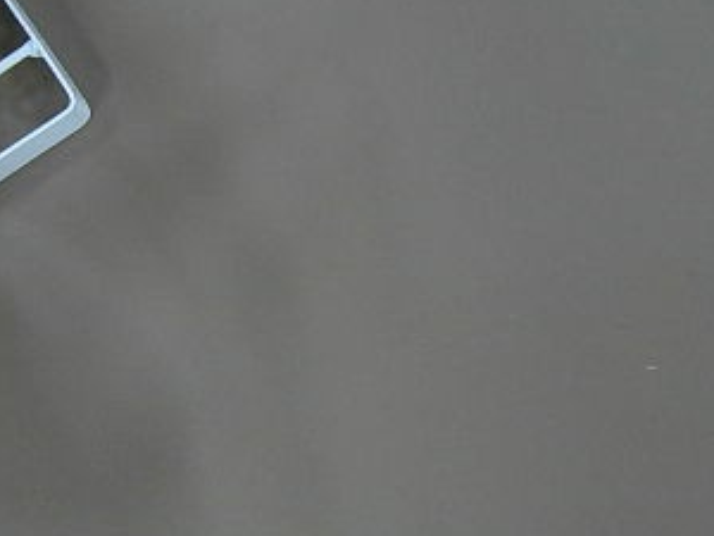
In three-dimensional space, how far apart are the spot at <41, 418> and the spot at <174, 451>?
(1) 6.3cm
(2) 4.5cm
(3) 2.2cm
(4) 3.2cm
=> 2
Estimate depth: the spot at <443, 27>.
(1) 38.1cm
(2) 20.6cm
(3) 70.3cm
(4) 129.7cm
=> 1
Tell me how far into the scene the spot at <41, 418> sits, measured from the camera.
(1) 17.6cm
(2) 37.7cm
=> 2
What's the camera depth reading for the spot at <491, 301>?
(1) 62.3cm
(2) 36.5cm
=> 2
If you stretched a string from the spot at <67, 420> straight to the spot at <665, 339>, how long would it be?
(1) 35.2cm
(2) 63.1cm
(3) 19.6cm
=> 3
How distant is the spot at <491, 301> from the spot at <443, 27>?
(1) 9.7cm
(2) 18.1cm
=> 1
